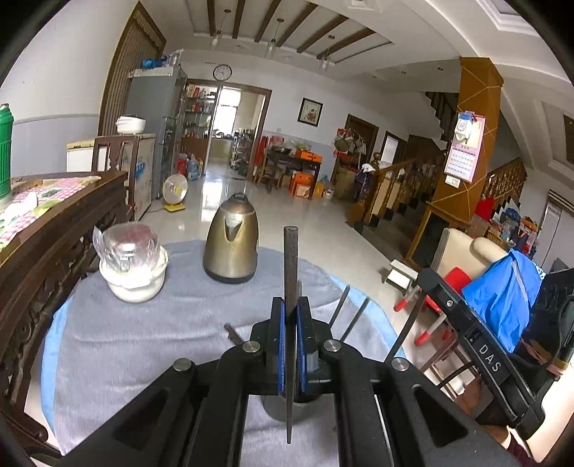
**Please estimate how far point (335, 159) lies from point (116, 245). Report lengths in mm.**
4968 millimetres.

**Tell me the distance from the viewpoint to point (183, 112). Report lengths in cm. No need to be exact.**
302 centimetres.

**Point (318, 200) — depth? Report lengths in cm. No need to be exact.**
419 centimetres.

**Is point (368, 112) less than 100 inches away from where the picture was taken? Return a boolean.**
False

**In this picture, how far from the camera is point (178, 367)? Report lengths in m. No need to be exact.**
0.06 metres.

